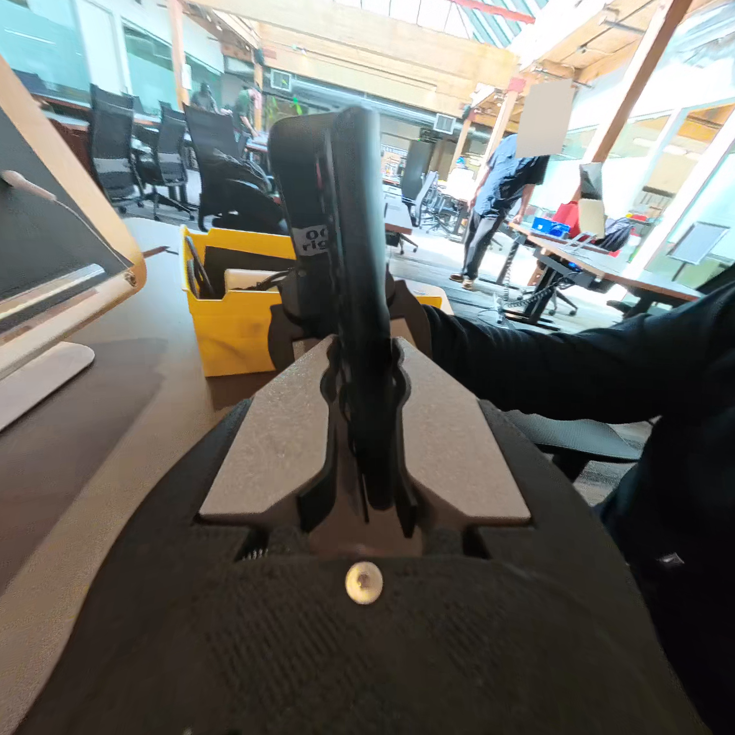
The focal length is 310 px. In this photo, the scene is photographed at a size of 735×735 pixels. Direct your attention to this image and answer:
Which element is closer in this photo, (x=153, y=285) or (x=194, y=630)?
(x=194, y=630)

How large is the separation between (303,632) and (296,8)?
7534 millimetres

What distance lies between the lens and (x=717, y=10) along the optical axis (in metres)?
2.84

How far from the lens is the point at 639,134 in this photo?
4096 millimetres

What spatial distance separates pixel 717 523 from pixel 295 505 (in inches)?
14.54

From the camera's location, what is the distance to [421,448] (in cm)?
7.8

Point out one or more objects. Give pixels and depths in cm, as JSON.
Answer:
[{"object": "yellow bin", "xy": [234, 330], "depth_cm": 29.7}, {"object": "person", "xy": [501, 199], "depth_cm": 314.6}, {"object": "dark sleeve", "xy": [557, 358], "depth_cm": 36.8}, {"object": "long black remote control", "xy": [358, 238], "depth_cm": 9.5}, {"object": "stand", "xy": [48, 238], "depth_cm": 23.2}]

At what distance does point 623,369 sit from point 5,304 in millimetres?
541

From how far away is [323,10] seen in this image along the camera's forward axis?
191.83 inches

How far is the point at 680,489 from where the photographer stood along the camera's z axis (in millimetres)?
292

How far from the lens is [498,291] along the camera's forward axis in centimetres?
372.5

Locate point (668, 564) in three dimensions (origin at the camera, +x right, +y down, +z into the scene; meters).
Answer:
(0.269, 0.176, 0.276)

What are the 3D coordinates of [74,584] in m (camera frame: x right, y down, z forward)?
(-0.160, 0.118, 0.168)

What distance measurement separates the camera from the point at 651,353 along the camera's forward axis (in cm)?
34.0

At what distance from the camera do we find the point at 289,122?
0.13 meters

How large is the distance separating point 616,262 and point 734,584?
2860mm

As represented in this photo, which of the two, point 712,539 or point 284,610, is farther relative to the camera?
point 712,539

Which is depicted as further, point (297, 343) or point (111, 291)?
point (111, 291)
